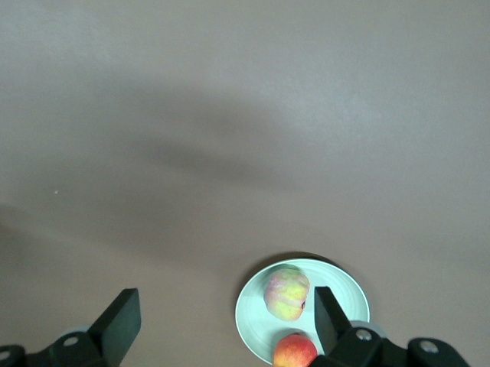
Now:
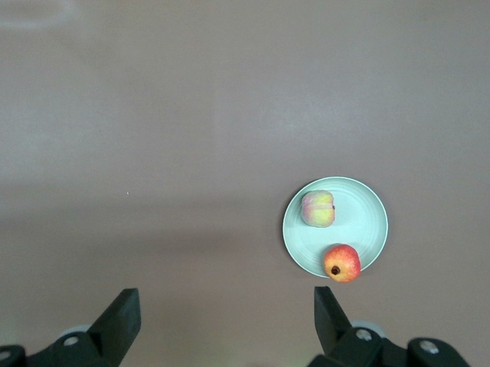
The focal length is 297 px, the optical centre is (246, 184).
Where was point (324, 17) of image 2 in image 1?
[387, 42]
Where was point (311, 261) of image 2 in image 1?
[260, 339]
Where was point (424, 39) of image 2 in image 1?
out of view
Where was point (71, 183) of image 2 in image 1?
out of view
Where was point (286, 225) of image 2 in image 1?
[244, 294]
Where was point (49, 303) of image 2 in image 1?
out of view
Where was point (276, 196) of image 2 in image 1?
[241, 255]
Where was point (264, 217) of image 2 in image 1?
[220, 274]
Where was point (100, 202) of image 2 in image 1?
[18, 191]
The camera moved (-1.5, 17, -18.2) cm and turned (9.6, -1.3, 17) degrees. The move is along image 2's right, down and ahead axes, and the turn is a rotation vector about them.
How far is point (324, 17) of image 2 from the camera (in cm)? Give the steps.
Match in image 1: (387, 42)
Lens distortion: small
With the camera's turn undone = (387, 42) rotated by (-9.6, 1.3, -17) degrees = (347, 65)
Parallax in y = 65 − 17 = 48 px
Pixels from centre = 65 − 184 = -119 px
Depth = (focal length × move down − pixels from centre × move ahead) ÷ parallax = (297 × 17 − (-119) × (-18.2)) ÷ 48 = (5049 − 2165.8) ÷ 48 = 2883.2 ÷ 48 = 60.1 cm
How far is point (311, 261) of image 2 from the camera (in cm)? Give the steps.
Match in image 1: (260, 339)
Lens distortion: small
With the camera's turn undone = (260, 339) rotated by (-9.6, 1.3, -17) degrees = (326, 395)
Parallax in y = 395 − 261 = 134 px
Pixels from centre = 395 − 184 = 211 px
Depth = (focal length × move down − pixels from centre × move ahead) ÷ parallax = (297 × 17 − 211 × (-18.2)) ÷ 134 = (5049 − (-3840.2)) ÷ 134 = 8889.2 ÷ 134 = 66.3 cm
